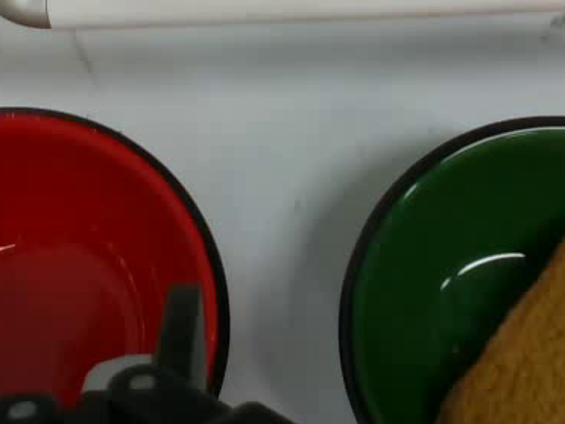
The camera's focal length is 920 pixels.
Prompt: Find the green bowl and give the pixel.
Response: (442, 257)

